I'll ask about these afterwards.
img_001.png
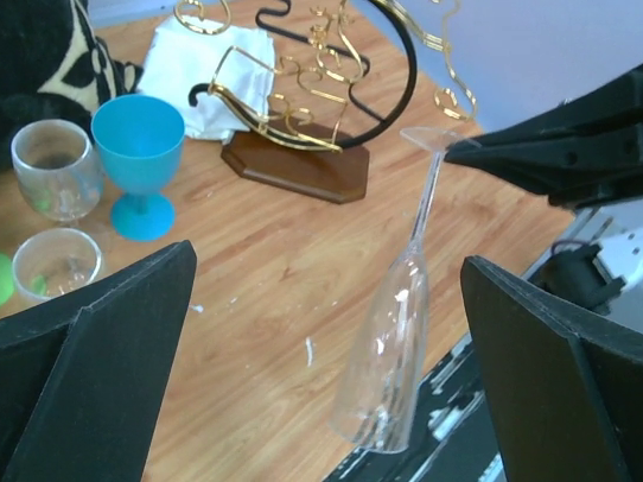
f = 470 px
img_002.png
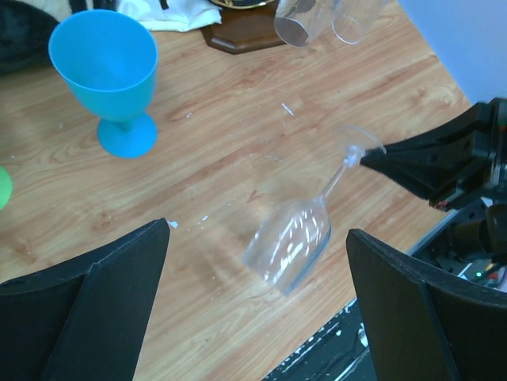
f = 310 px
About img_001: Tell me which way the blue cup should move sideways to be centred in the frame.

Right.

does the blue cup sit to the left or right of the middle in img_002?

Left.

